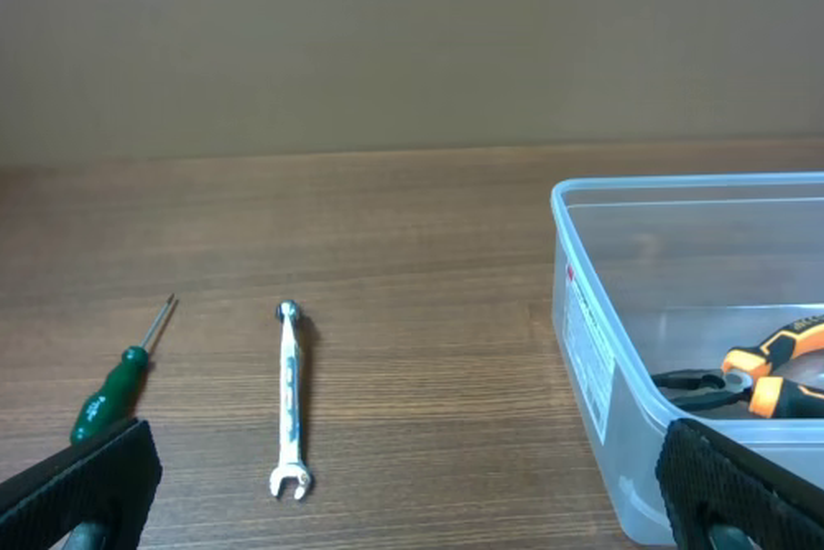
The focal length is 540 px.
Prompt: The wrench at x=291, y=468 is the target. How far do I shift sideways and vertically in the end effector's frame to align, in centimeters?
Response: Left 6.1 cm, down 14.4 cm

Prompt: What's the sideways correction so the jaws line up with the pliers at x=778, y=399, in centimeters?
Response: Right 19.3 cm

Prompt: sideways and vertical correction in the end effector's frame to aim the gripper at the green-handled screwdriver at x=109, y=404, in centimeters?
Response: Left 17.1 cm, down 13.5 cm

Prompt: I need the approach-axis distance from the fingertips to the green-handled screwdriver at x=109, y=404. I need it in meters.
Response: 0.161 m

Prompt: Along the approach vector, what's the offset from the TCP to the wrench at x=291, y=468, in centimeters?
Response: 12.4 cm

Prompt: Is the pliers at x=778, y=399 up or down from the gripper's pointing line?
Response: Down

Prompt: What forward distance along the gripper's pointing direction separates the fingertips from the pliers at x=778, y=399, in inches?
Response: 5.8 in

